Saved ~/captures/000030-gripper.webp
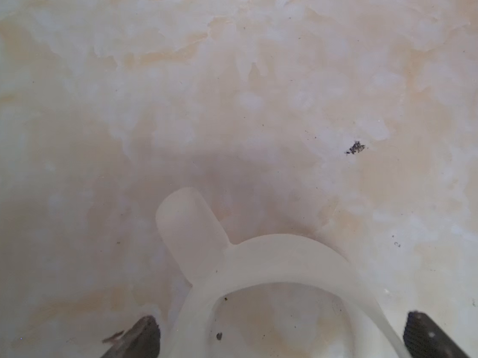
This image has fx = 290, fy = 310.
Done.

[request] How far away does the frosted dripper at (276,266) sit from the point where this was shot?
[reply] around 6 inches
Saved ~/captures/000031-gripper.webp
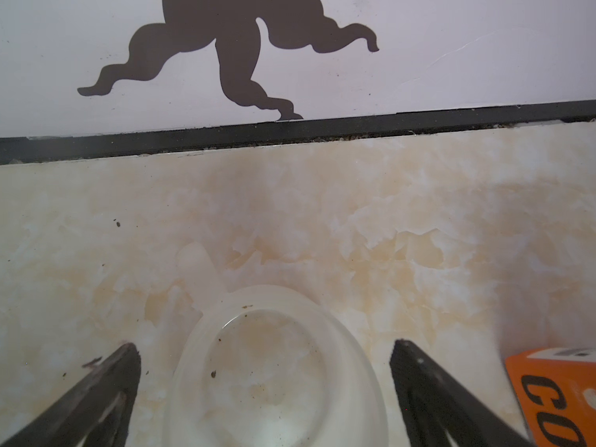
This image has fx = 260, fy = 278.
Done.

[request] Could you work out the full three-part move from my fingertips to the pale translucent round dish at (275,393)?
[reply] right by 0 inches, down by 3 inches, forward by 1 inch
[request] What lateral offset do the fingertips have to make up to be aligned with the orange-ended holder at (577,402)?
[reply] right by 6 inches
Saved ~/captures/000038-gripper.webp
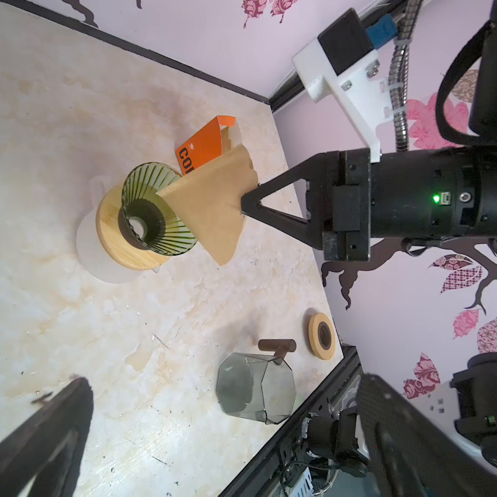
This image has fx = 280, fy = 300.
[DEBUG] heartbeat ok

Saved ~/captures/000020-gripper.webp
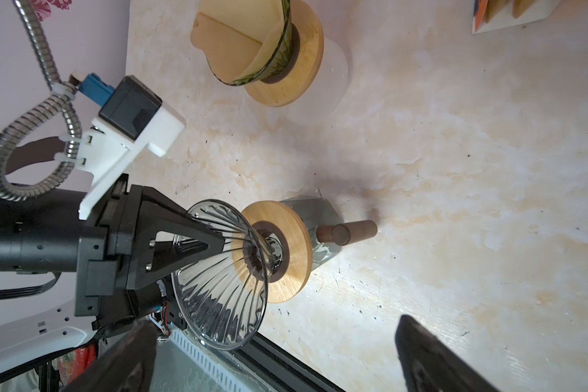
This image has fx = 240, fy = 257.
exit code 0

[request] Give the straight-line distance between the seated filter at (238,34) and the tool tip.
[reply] around 10 inches
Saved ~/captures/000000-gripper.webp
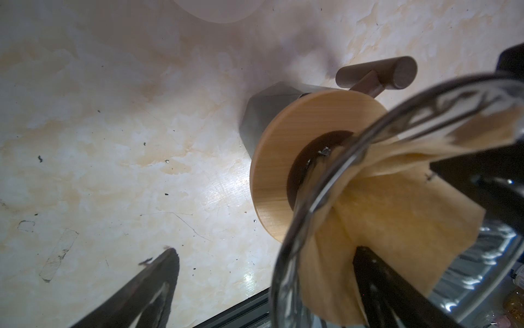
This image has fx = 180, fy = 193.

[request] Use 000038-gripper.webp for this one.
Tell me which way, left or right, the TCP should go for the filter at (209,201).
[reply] left
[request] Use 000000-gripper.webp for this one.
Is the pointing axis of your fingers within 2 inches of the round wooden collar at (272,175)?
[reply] yes
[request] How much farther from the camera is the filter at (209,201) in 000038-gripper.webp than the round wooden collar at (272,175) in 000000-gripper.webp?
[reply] 6 inches
